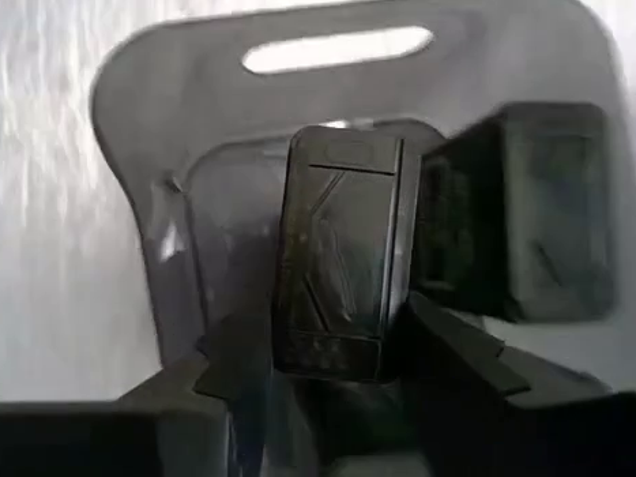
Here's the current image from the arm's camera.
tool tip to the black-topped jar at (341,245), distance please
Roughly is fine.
I estimate 2 centimetres.
